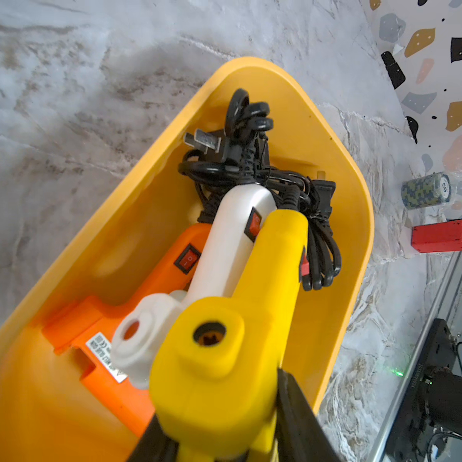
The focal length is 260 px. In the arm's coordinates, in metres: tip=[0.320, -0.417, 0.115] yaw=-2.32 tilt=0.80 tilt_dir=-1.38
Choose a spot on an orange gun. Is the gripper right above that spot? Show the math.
Orange gun: pixel (83, 326)
Where the gripper would land: (159, 337)
Error right in the picture: about -0.048 m
Error up in the picture: about 0.014 m
Picture right, in the arm's axes = (cos(yaw), sin(yaw)) = (cos(-2.32), sin(-2.32)) = (-0.681, -0.732)
Picture up, in the arm's axes = (-sin(yaw), cos(yaw)) = (0.732, -0.681)
Move = error right * picture right + error up * picture up = -0.048 * (-0.681, -0.732) + 0.014 * (0.732, -0.681) = (0.043, 0.026) m
Target = tip + move = (0.320, -0.417) + (0.043, 0.026) = (0.363, -0.391) m
Distance to move = sqrt(0.043^2 + 0.026^2) = 0.050 m
Lined up (within 0.02 m)? 0.050 >= 0.02, so no
